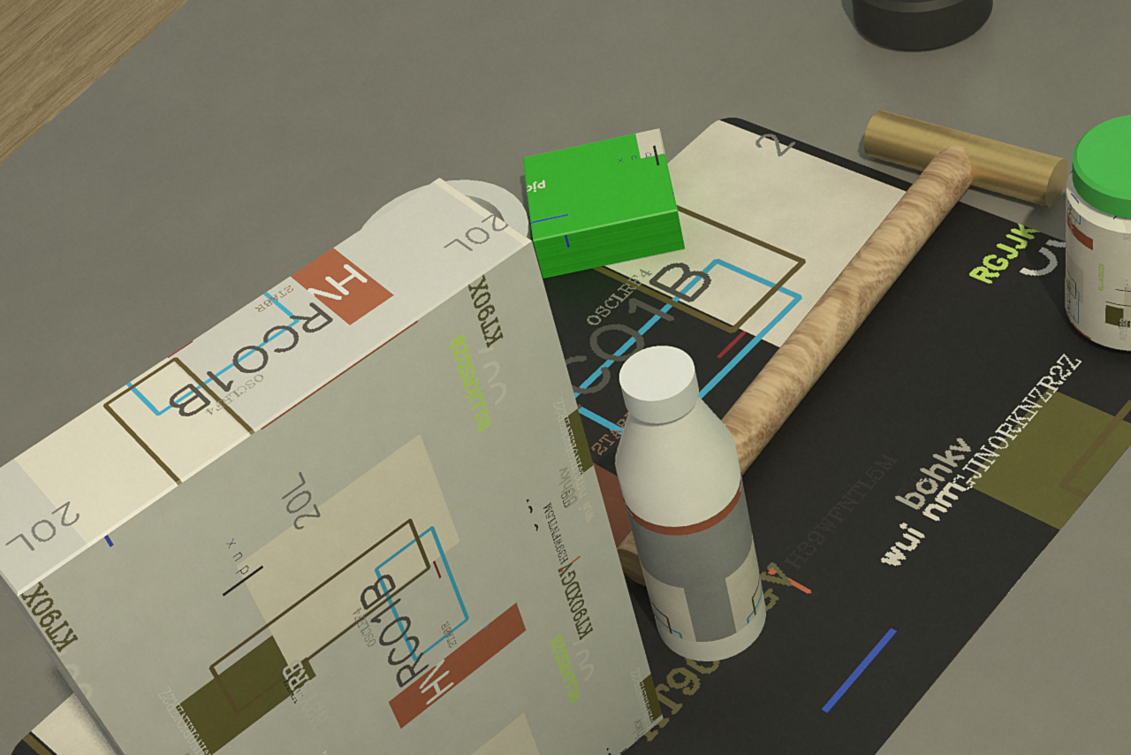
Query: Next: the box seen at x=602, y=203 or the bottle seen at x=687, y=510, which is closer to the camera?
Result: The bottle
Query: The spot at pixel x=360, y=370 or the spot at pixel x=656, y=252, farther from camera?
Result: The spot at pixel x=656, y=252
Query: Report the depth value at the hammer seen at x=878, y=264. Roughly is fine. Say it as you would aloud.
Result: Ninety-one centimetres
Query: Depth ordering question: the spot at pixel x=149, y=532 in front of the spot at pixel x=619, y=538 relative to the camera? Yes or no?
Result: Yes
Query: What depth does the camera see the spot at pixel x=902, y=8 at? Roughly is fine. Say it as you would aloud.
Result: One hundred five centimetres
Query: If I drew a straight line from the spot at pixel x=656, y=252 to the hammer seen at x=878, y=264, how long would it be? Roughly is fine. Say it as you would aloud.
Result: Thirteen centimetres
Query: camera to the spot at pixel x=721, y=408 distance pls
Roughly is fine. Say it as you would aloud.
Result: Ninety centimetres
